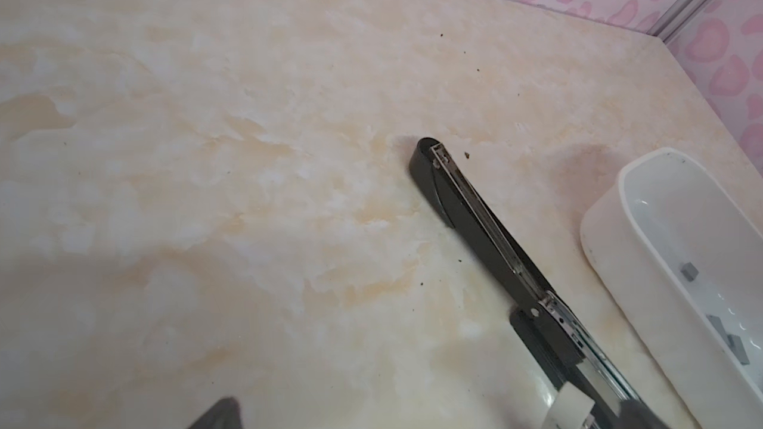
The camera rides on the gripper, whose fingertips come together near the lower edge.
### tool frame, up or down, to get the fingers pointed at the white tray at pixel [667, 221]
For pointing at the white tray at pixel [667, 221], the required vertical shift in the gripper frame is down.

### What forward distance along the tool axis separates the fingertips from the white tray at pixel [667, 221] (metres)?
Something like 0.299 metres.

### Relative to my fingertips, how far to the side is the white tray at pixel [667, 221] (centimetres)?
For the white tray at pixel [667, 221]: 26.2 centimetres right.

